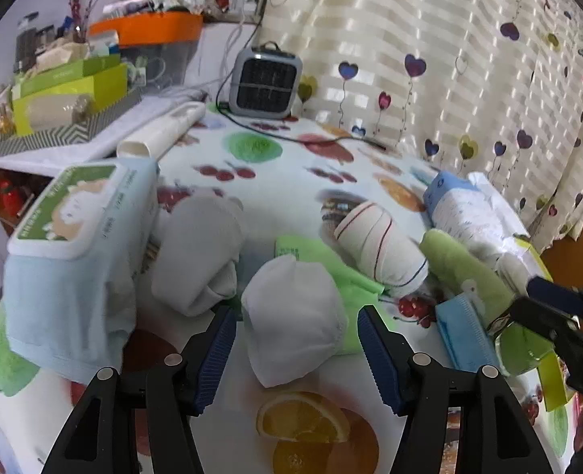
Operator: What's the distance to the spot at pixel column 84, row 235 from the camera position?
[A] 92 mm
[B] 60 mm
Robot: A
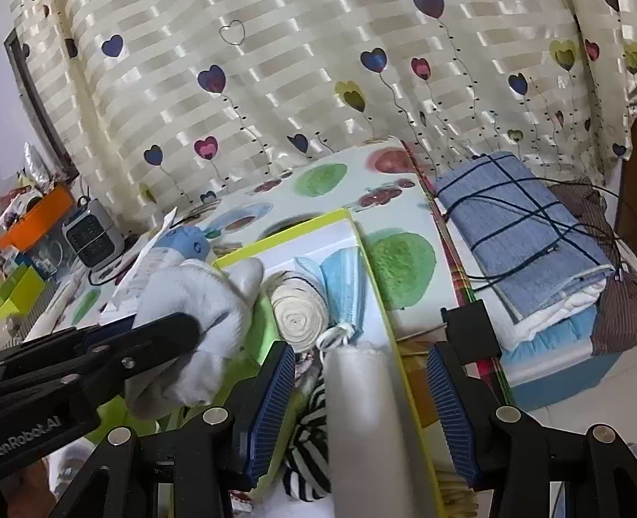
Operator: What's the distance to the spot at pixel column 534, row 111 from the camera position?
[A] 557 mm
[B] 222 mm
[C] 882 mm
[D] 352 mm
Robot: A
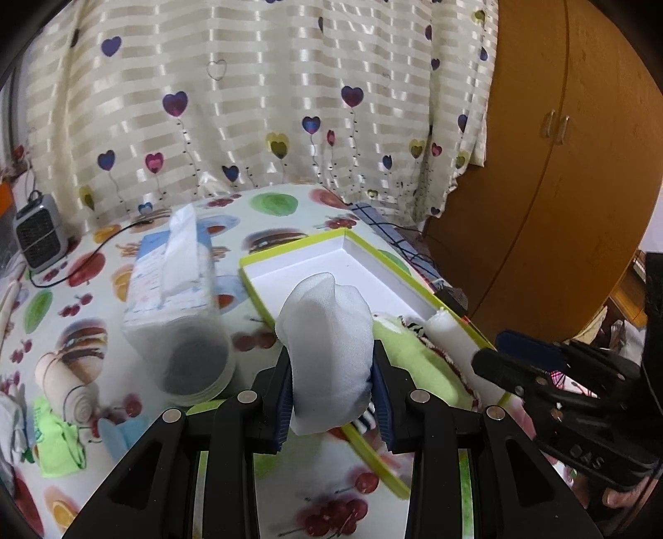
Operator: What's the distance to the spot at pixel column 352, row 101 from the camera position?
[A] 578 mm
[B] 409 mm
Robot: A
